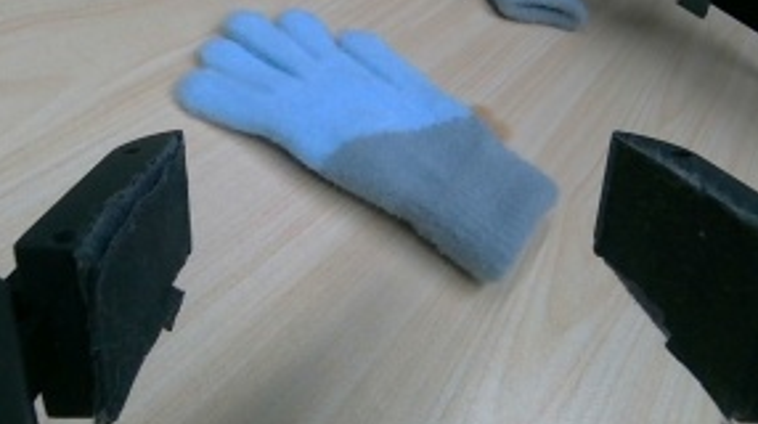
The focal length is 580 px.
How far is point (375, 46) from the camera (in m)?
0.235
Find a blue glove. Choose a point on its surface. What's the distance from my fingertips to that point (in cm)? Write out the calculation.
Where the fingertips would meet: at (396, 162), depth ≈ 11.2 cm
Blue glove: at (303, 88), depth ≈ 20.4 cm
Forward = object depth - fingertip depth = 20.4 - 11.2 = 9.2 cm
Right of the fingertips ≈ -2.4 cm
Down from the fingertips ≈ -2.1 cm
Straight-line distance = √(forward² + right² + down²) = √(9.2² + (-2.4)² + (-2.1)²) = 9.7 cm
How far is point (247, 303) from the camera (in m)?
0.153
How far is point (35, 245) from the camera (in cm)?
6.4
